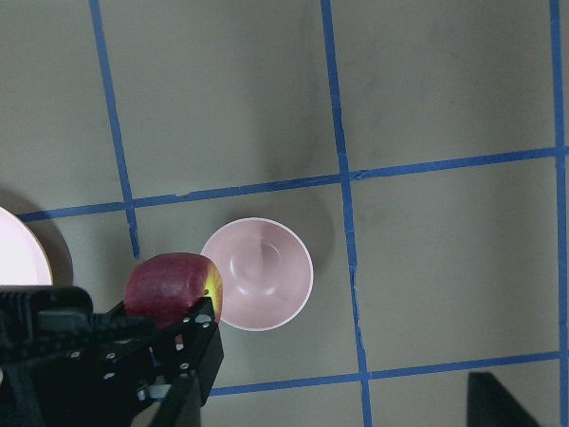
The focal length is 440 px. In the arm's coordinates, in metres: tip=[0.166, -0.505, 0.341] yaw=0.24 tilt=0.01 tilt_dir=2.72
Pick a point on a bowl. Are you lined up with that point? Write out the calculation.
Bowl: pixel (263, 262)
Going straight down, the gripper lands at: (313, 247)
Offset right in the image: about -0.057 m
Offset up in the image: about -0.016 m
Image right, in the arm's axes = (cos(yaw), sin(yaw)) = (cos(0.24), sin(0.24)) = (0.971, 0.238)
Image up, in the arm's axes = (-sin(yaw), cos(yaw)) = (-0.238, 0.971)
Move = offset right * image right + offset up * image up = -0.057 * (0.971, 0.238) + (-0.016) * (-0.238, 0.971) = (-0.052, -0.029) m
Target = tip + move = (0.166, -0.505) + (-0.052, -0.029) = (0.114, -0.534) m
Distance to move = sqrt((-0.052)^2 + (-0.029)^2) = 0.060 m
Lined up (within 0.02 m)? 0.060 >= 0.02, so no
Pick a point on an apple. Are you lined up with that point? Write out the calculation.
Apple: pixel (168, 284)
Going straight down, the gripper lands at: (313, 247)
Offset right in the image: about -0.110 m
Offset up in the image: about 0.002 m
Image right, in the arm's axes = (cos(yaw), sin(yaw)) = (cos(0.24), sin(0.24)) = (0.971, 0.238)
Image up, in the arm's axes = (-sin(yaw), cos(yaw)) = (-0.238, 0.971)
Move = offset right * image right + offset up * image up = -0.110 * (0.971, 0.238) + 0.002 * (-0.238, 0.971) = (-0.107, -0.024) m
Target = tip + move = (0.166, -0.505) + (-0.107, -0.024) = (0.059, -0.529) m
Distance to move = sqrt((-0.107)^2 + (-0.024)^2) = 0.110 m
Lined up (within 0.02 m)? 0.110 >= 0.02, so no
